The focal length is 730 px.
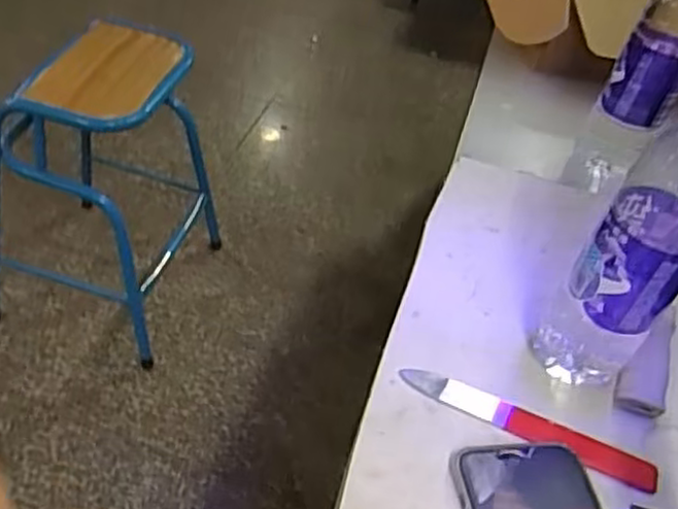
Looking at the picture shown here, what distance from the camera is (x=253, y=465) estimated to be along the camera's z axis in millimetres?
1234

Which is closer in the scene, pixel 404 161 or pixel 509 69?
pixel 509 69

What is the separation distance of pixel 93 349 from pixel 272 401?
1.179 feet

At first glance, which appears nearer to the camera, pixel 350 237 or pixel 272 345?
pixel 272 345

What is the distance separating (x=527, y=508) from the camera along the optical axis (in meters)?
0.427

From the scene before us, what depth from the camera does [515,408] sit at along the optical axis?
0.496 metres

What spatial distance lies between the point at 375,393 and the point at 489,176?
0.295m

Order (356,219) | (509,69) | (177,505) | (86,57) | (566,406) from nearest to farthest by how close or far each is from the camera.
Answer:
(566,406) → (509,69) → (177,505) → (86,57) → (356,219)

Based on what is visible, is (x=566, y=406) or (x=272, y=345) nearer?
(x=566, y=406)

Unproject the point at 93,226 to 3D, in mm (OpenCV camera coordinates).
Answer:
(-556, -64, 1595)

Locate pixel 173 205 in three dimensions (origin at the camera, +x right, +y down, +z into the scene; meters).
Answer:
(-0.396, -0.115, 1.707)

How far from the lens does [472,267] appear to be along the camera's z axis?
599 millimetres

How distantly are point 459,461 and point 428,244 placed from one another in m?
0.206

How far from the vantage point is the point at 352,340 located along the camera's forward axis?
4.726ft

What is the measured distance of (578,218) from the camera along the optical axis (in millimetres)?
676

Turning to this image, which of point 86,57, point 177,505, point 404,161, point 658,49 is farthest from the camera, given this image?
point 404,161

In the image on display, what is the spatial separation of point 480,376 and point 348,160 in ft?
4.852

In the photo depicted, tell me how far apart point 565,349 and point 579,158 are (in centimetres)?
29.8

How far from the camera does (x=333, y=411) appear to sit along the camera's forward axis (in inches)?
52.91

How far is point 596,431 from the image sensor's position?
0.499 metres

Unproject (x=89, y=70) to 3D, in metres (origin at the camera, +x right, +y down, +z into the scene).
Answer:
(-0.458, -0.333, 1.312)

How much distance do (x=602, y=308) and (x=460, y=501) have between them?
0.151m

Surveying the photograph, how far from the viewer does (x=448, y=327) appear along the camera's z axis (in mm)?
542
